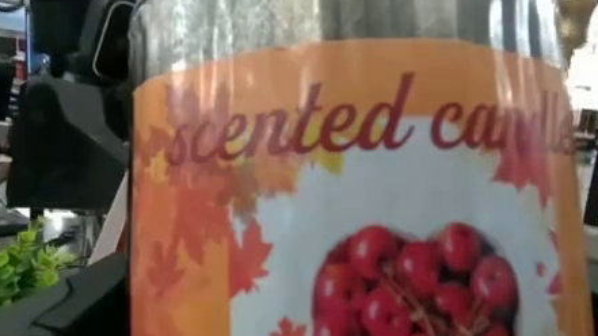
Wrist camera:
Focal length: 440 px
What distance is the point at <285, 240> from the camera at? Maybe 6.1 centimetres.
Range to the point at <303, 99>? Close to 6.2 centimetres.
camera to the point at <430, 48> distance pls The depth is 6.3 centimetres.
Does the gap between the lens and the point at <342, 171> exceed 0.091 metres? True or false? false
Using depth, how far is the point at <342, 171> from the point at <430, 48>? About 2.2 centimetres, straight-line.
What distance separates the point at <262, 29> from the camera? Its depth is about 6.4 centimetres.
